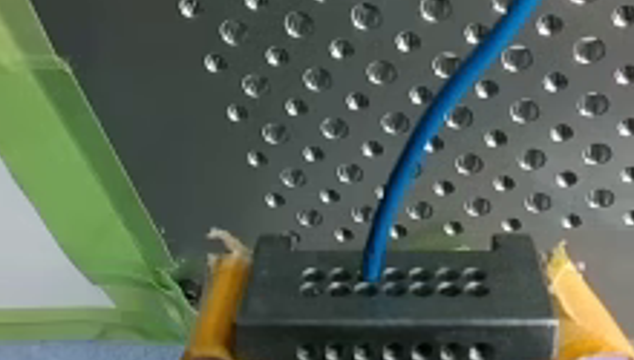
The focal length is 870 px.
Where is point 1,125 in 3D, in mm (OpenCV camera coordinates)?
(-108, -19, 306)

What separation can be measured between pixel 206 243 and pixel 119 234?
3.4cm

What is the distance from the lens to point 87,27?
268mm

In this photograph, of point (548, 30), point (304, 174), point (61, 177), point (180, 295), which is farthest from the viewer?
point (180, 295)

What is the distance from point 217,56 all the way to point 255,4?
0.03m

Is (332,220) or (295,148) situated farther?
(332,220)

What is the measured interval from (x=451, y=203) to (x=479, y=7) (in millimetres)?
80

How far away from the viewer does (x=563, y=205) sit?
0.29 meters

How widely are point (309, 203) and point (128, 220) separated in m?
0.07

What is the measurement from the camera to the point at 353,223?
1.015 feet

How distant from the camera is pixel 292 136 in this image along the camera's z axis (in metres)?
0.28

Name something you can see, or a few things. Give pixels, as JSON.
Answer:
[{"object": "blue cable", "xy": [485, 64]}]

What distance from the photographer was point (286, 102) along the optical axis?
0.28m

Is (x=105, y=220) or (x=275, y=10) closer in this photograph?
(x=275, y=10)

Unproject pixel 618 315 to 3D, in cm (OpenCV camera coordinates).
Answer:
(11.3, 5.1, 32.1)

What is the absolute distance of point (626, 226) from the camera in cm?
28.8

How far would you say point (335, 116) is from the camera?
10.83 inches

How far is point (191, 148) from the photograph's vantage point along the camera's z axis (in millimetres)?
297
